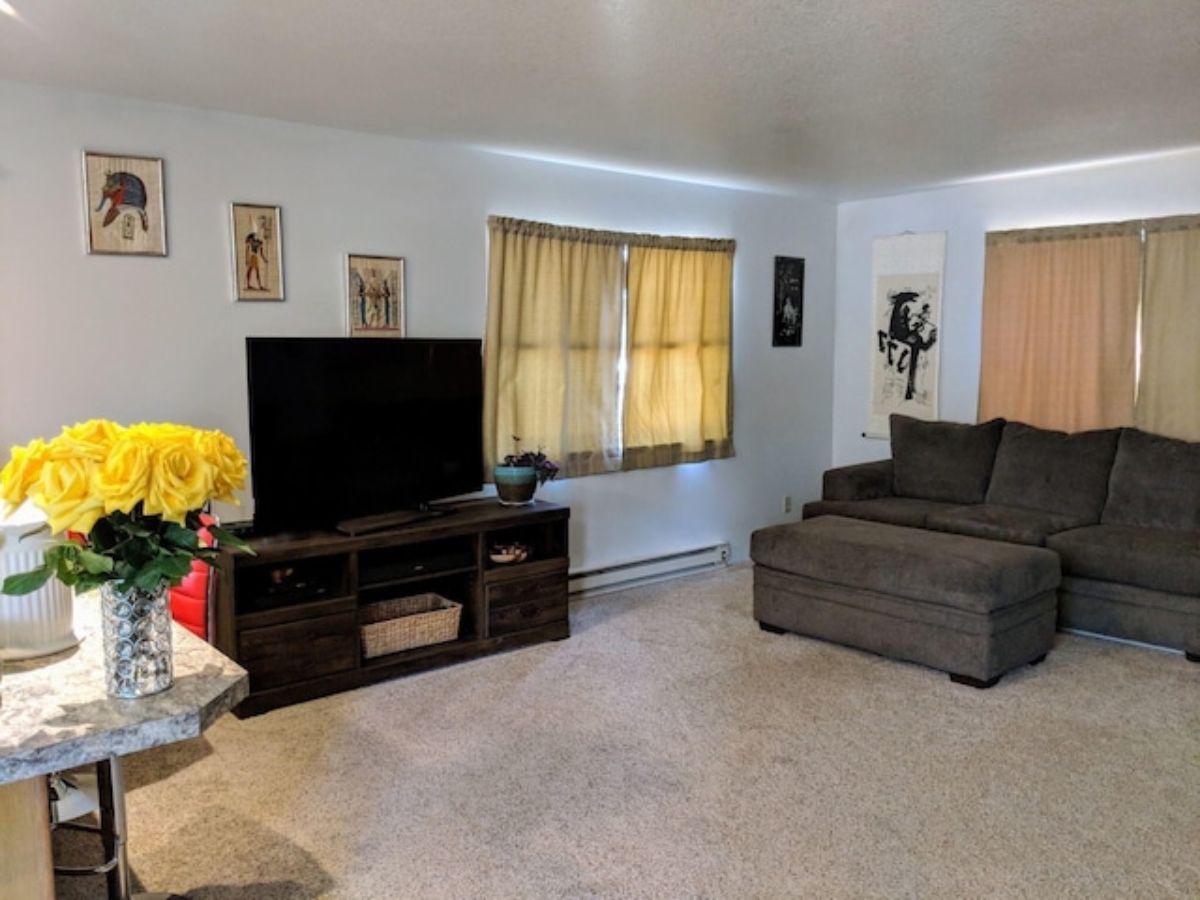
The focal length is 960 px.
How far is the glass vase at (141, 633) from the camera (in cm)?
156.1
